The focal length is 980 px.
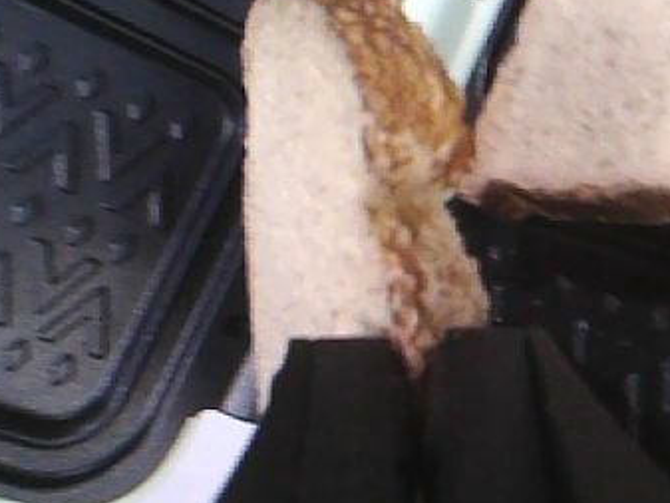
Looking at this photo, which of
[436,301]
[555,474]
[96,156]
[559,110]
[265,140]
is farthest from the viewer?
[96,156]

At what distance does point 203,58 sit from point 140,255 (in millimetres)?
52

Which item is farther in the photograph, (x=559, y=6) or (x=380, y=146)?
(x=559, y=6)

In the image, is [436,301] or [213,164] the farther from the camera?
[213,164]

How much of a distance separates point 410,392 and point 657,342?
0.296ft

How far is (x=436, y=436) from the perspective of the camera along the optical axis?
0.104 m

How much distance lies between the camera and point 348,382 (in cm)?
11.0

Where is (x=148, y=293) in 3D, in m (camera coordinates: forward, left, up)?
(0.253, 0.047, -0.010)

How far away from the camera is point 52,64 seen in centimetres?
23.7

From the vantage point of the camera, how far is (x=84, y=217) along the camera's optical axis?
0.807 ft

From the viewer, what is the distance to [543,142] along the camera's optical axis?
197 mm

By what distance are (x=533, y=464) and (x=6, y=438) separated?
17.8 centimetres

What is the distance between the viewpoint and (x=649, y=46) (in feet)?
0.603

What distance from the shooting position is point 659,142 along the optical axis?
174 millimetres

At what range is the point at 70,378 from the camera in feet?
0.823

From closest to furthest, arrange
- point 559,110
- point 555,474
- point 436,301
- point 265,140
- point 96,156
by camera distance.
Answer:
1. point 555,474
2. point 436,301
3. point 265,140
4. point 559,110
5. point 96,156

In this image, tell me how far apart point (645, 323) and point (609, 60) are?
0.052 metres

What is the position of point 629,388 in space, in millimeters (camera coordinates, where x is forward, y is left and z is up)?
(187, -56, -26)

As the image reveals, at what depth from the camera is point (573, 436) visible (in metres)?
0.096

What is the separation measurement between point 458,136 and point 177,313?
14.0 cm

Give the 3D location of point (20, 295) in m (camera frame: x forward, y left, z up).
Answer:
(0.244, 0.075, -0.010)

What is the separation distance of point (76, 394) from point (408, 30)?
15.3 centimetres

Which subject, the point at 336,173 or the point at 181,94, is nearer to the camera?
the point at 336,173
